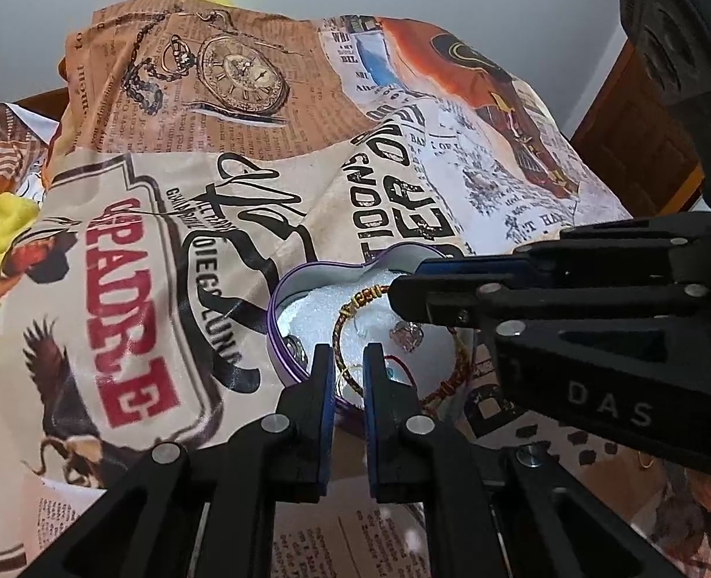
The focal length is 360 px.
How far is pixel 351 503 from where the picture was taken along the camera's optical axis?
0.139 meters

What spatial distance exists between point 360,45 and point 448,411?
0.617m

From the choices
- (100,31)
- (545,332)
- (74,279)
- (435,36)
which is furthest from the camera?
(435,36)

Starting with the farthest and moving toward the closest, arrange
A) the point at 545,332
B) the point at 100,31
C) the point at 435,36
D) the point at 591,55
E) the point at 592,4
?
the point at 591,55, the point at 592,4, the point at 435,36, the point at 100,31, the point at 545,332

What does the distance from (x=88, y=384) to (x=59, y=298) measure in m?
0.050

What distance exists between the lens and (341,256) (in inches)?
8.14

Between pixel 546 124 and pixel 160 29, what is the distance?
0.585m

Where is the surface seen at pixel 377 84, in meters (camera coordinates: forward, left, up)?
(0.486, -0.034, 0.314)

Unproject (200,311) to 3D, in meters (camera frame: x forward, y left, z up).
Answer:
(0.166, 0.077, -0.012)

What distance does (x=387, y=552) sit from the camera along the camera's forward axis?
0.125 metres

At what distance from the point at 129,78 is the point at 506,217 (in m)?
0.390

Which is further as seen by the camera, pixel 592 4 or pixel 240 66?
pixel 592 4

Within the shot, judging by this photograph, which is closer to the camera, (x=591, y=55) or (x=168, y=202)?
(x=168, y=202)

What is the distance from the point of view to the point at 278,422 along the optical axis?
0.081 m

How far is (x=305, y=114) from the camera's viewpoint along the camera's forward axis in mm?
405

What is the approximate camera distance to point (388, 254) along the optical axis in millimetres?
179

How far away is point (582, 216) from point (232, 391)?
0.330m

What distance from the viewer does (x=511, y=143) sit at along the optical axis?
1.365 ft

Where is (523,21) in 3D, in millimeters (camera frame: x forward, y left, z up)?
(1141, -771, 1189)

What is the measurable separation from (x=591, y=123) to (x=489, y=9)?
99.3 cm

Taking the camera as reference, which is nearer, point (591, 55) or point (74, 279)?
point (74, 279)

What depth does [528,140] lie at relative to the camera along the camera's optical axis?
450mm

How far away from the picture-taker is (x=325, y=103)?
42.5 centimetres
